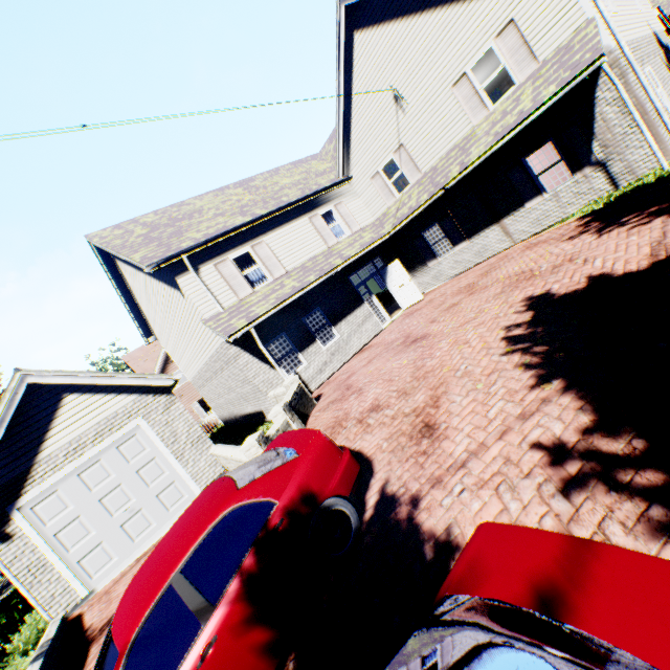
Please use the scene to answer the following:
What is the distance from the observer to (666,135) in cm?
933

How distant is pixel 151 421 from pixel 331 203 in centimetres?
1201

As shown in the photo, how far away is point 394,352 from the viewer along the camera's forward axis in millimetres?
9836

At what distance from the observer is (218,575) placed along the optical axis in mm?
3336

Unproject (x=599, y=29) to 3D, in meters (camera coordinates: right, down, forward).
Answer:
(7.02, -8.11, 8.90)

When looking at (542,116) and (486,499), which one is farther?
(542,116)

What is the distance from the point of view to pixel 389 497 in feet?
13.9

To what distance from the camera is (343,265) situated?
1365cm

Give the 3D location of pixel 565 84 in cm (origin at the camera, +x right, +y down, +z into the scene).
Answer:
(619, -672, 898)

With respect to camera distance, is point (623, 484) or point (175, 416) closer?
point (623, 484)

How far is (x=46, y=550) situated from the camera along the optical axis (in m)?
8.48

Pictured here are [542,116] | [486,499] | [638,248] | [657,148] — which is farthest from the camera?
[542,116]

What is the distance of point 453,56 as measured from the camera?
11.3 m

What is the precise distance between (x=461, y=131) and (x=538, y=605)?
1451cm

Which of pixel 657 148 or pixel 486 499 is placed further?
pixel 657 148

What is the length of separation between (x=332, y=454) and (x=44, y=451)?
30.0ft

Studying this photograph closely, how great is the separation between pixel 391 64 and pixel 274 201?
6875 millimetres

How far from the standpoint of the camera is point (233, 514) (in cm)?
364

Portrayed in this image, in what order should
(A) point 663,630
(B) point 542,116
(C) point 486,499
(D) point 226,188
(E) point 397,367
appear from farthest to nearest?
(D) point 226,188
(B) point 542,116
(E) point 397,367
(C) point 486,499
(A) point 663,630

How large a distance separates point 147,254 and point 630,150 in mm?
15650

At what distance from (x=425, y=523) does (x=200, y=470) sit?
9.00m

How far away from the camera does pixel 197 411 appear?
35.8 metres

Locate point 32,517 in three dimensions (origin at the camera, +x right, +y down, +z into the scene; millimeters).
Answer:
(-7706, 4661, 8547)
